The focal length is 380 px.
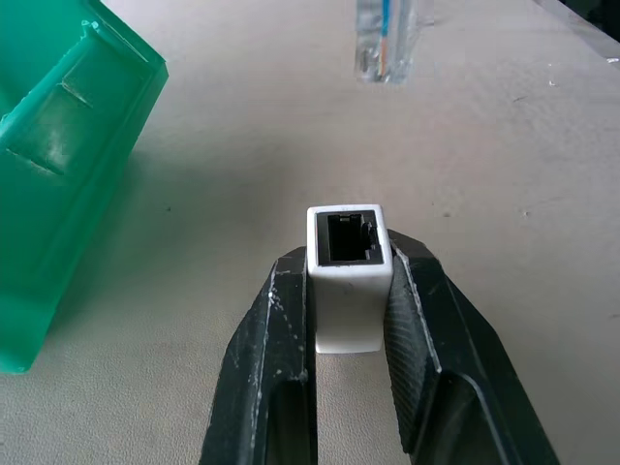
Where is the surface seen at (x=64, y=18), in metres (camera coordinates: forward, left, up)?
(0.126, 0.082, 0.072)

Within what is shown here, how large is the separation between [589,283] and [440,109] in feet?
0.322

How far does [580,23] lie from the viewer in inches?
9.26

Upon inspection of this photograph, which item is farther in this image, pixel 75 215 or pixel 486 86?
pixel 486 86

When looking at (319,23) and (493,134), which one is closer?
(493,134)

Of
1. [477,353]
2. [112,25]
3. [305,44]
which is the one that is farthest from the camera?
[305,44]

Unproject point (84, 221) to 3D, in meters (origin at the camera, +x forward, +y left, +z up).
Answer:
(0.105, 0.062, 0.003)

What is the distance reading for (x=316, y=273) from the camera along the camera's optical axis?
0.080 m

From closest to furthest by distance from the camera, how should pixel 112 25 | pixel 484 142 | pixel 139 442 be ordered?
pixel 139 442 < pixel 112 25 < pixel 484 142

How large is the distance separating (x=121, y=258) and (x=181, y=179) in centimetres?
3.9

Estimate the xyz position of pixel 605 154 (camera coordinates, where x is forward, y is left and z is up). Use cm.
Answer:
(15.2, -11.9, 3.2)

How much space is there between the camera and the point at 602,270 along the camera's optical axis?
0.115m

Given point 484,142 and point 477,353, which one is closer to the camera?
point 477,353

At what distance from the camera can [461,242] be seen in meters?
0.123

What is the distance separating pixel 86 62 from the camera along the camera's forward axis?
11.7 centimetres

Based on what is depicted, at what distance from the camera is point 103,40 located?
0.412 feet

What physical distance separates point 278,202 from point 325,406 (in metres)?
0.072

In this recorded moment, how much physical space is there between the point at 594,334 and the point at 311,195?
0.094m

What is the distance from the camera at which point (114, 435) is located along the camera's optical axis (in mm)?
86

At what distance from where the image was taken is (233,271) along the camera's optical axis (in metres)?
0.116

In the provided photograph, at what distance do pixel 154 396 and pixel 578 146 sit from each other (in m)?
0.178

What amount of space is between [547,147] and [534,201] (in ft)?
0.117

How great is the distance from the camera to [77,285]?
114 mm
